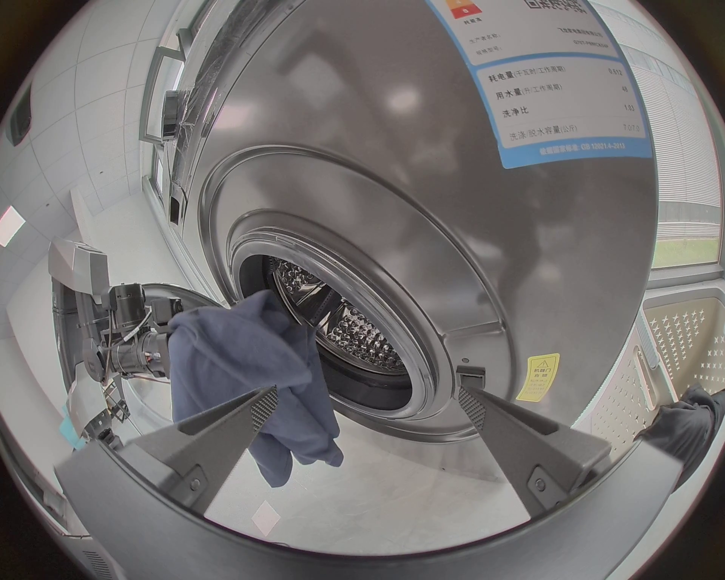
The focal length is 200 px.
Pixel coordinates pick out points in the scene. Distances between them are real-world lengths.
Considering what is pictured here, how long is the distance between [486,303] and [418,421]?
225 millimetres

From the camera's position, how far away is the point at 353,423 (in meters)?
0.484

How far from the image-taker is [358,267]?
0.132 meters

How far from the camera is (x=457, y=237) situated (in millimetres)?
79

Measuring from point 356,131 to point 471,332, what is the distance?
124mm

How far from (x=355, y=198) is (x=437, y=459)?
47.1 cm

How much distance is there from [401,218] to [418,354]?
4.10 inches

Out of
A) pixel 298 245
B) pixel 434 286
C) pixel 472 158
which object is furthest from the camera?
pixel 298 245

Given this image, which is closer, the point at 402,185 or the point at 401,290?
the point at 402,185

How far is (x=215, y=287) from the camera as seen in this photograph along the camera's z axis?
1.155 ft

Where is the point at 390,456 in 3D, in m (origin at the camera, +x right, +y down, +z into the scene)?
(0.081, 0.486, 0.454)

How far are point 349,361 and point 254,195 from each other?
35.7 centimetres

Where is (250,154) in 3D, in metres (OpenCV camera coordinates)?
(-0.078, -0.094, 0.108)

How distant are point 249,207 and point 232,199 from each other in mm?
29

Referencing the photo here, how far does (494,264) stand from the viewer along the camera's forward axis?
0.250 ft

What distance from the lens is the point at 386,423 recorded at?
30.8 cm

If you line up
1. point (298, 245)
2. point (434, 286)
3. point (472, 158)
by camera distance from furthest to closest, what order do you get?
point (298, 245) → point (434, 286) → point (472, 158)

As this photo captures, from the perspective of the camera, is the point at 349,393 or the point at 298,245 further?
the point at 349,393

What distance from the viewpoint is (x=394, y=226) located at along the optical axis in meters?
0.095

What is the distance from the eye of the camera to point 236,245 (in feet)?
0.649

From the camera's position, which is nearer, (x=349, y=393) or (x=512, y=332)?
(x=512, y=332)

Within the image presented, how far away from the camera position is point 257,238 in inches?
6.59

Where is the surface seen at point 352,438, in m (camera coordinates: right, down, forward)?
(-0.034, 0.491, 0.546)
